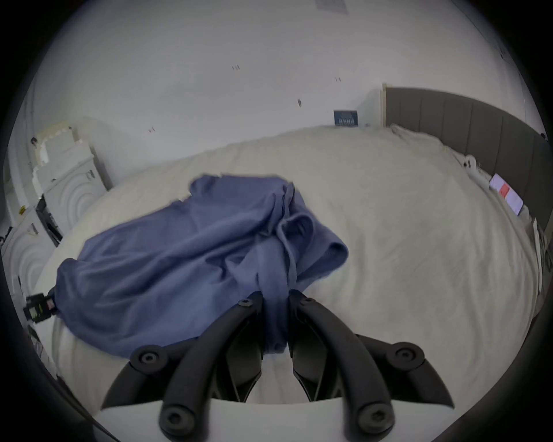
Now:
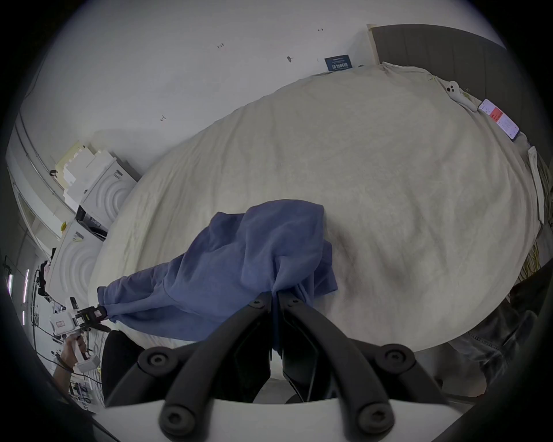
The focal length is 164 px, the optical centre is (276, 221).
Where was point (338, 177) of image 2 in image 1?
[402, 296]
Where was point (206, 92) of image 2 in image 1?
[204, 115]
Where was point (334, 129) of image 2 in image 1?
[376, 207]
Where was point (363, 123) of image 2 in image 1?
[405, 203]
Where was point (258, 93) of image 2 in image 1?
[258, 132]
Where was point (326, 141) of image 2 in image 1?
[371, 225]
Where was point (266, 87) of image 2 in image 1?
[268, 127]
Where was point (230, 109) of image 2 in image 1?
[224, 142]
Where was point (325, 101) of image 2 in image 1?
[348, 161]
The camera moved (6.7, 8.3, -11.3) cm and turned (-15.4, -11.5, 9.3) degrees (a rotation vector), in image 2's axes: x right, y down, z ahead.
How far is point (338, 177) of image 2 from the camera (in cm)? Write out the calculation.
Match in image 1: (402, 296)
Lens distortion: too large to triangulate
Depth ≈ 21.8 cm
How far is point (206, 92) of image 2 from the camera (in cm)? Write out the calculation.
Match in image 1: (204, 115)
Lens distortion: too large to triangulate
Depth ≈ 80.7 cm
